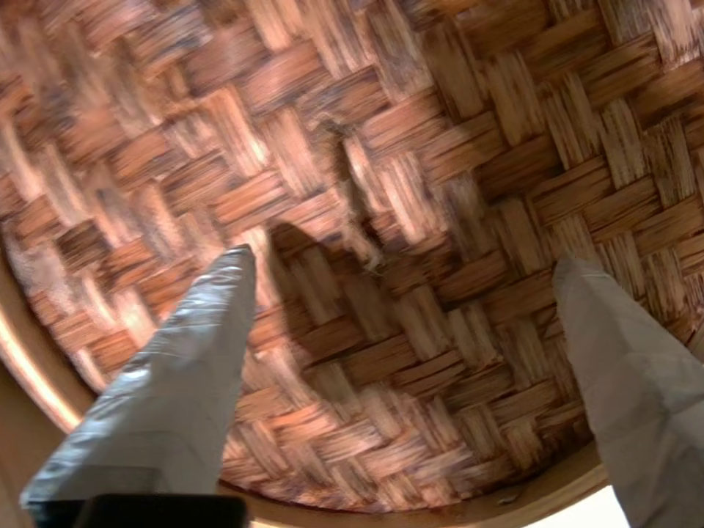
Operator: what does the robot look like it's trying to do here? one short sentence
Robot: It seems to be reaching down to grasp the small handle in the middle of the round lid.
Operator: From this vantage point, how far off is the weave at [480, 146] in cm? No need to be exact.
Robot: 14 centimeters.
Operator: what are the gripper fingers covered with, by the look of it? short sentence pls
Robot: They seem to be wrapped in silvery-grey tape.
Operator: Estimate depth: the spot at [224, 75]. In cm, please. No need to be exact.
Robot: 14 centimeters.
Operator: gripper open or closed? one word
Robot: Open
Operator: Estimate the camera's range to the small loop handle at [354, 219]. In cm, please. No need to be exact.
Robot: 14 centimeters.
